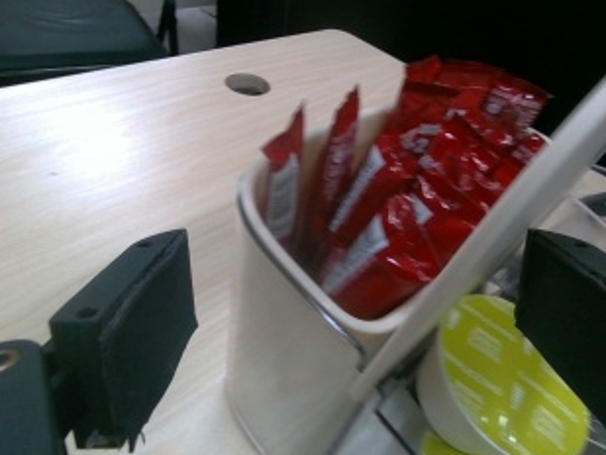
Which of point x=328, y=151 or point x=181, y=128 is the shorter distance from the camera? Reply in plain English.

Looks like point x=328, y=151.

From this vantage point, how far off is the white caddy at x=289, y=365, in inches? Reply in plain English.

Around 5.5 in.

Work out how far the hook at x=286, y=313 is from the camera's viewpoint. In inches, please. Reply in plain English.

This image doesn't seem to have a hook in it.

